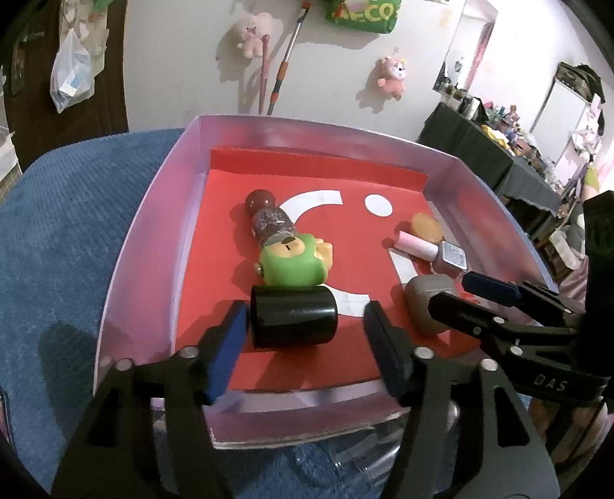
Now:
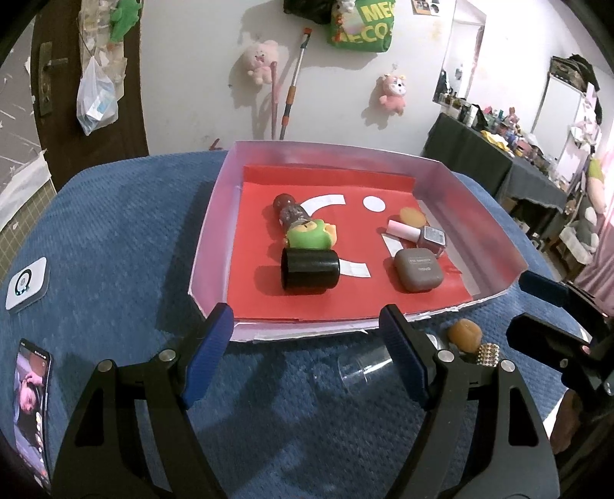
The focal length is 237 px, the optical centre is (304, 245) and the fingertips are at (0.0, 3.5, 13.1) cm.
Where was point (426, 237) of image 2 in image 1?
[444, 258]
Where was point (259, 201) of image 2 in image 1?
[228, 196]
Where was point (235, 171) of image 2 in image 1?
[196, 155]
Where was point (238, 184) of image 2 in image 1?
[203, 172]
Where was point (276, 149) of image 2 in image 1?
[254, 127]
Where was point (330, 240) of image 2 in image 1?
[323, 269]
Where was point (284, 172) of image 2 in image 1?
[264, 157]
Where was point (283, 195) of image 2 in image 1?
[260, 192]
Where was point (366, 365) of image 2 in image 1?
[364, 460]
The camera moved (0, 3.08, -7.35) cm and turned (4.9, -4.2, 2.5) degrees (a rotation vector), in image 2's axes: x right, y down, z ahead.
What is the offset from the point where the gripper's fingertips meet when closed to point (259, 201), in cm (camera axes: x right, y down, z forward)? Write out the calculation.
Same point in image 1: (228, 196)
Lens distortion: small
With the camera's turn undone = (228, 196) rotated by (-4.9, 4.2, -2.5) degrees = (246, 220)
Parallax in y = 220 − 201 = 19 px
Pixels from centre = 220 − 245 = -25 px
Depth = (focal length × move down − pixels from centre × move ahead) / parallax = (237 × 3.08 − (-25) × (-7.35)) / 19 = (729.96 − 183.75) / 19 = 546.21 / 19 = 28.7 cm
Right of the camera = (x − centre x) × depth / focal length = (259 − 304) × 28.7 / 237 = -5.4 cm
Down from the camera = (y − centre y) × depth / focal length = (201 − 245) × 28.7 / 237 = -5.3 cm
From the fingertips = (right, down, depth) − fingertips = (-5.4, -5.3, 28.7) − (0.0, 3.5, 13.1) = (-5.4, -8.8, 15.6) cm
If I closed now, would that point be between the fingertips? no
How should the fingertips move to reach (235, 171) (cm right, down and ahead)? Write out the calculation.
Same point in image 1: (196, 155)
Lens distortion: too large to triangulate
Depth ≈ 27.6 cm
Right of the camera ≈ -8.6 cm
Down from the camera ≈ -9.1 cm
From the fingertips = (right, down, depth) − fingertips = (-8.6, -9.1, 27.6) − (0.0, 3.5, 13.1) = (-8.6, -12.6, 14.5) cm
If I closed now, would that point be between the fingertips? no
